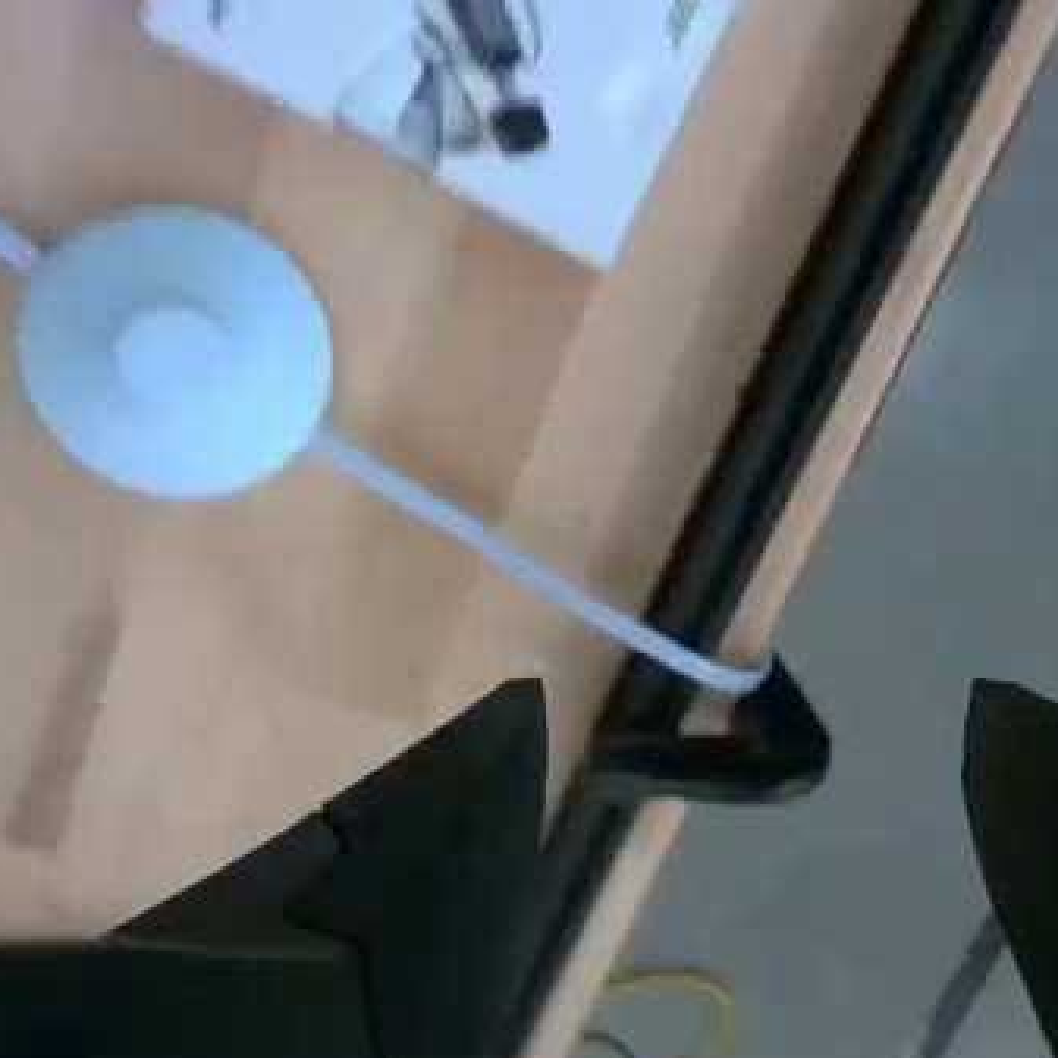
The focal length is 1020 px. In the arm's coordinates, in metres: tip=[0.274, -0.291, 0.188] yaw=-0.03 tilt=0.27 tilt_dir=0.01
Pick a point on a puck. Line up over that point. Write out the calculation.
Puck: pixel (171, 350)
Where the gripper would land: (526, 397)
Gap right in the picture ~ -0.085 m
Gap up in the picture ~ 0.020 m
Picture right, in the arm's axes = (cos(yaw), sin(yaw)) = (cos(-0.03), sin(-0.03)) = (1.000, -0.030)
Picture up, in the arm's axes = (-sin(yaw), cos(yaw)) = (0.030, 1.000)
Move = gap right * picture right + gap up * picture up = -0.085 * (1.000, -0.030) + 0.020 * (0.030, 1.000) = (-0.084, 0.023) m
Target = tip + move = (0.274, -0.291) + (-0.084, 0.023) = (0.190, -0.268) m
Length of the move = sqrt((-0.084)**2 + 0.023**2) = 0.087 m
Lined up before the move (within 0.02 m)? 0.087 >= 0.02, so no
